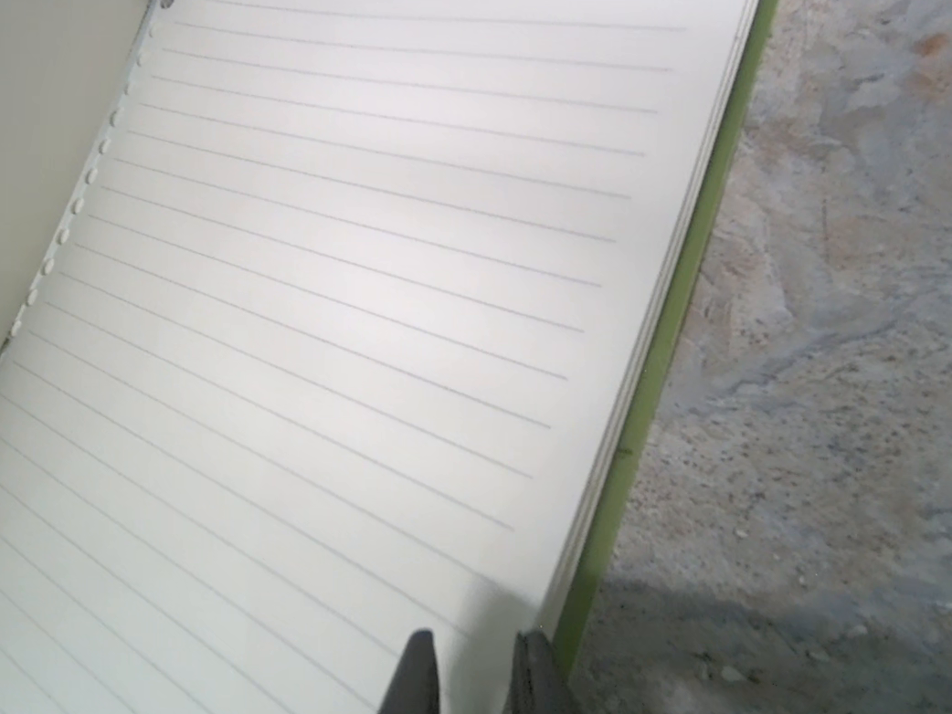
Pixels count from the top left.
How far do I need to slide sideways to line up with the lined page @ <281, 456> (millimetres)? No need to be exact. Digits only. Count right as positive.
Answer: -40
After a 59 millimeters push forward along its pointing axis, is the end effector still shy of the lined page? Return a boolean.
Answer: False
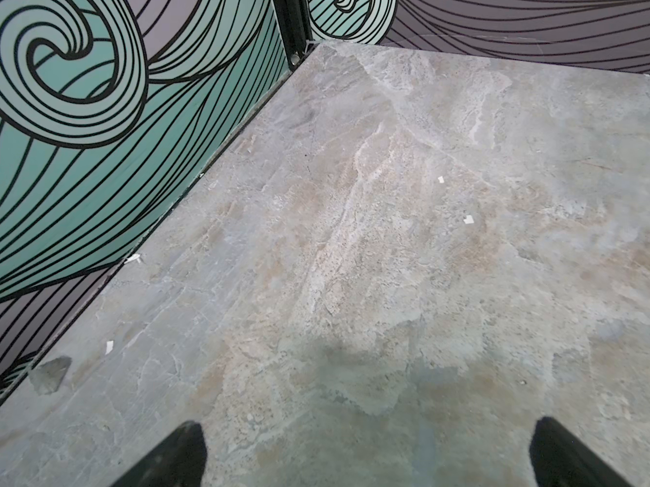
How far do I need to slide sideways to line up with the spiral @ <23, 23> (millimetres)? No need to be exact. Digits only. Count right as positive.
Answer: -202
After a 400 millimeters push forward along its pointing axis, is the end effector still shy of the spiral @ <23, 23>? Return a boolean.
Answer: False
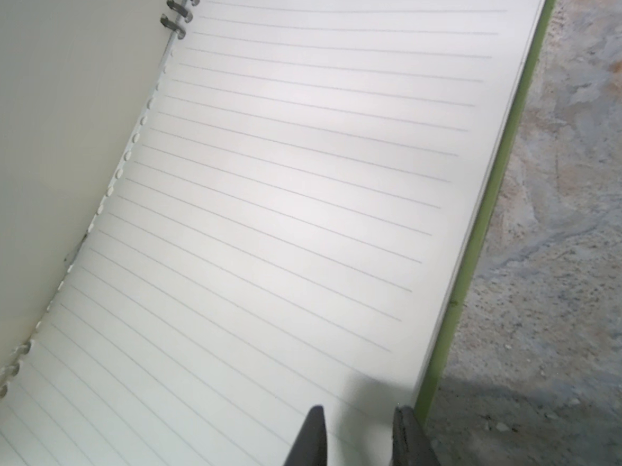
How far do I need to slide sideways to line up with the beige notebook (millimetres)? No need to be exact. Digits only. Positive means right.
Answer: -39
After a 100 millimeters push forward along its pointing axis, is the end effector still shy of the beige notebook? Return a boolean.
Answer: False
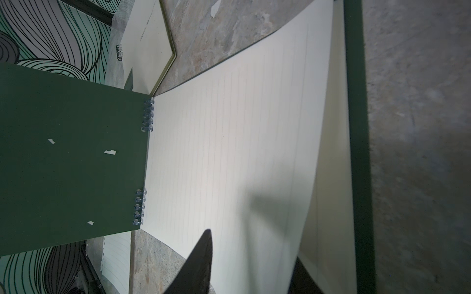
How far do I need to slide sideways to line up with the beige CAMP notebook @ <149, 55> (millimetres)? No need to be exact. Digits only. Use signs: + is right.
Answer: -158
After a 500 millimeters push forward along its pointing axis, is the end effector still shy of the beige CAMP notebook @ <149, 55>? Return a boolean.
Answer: False
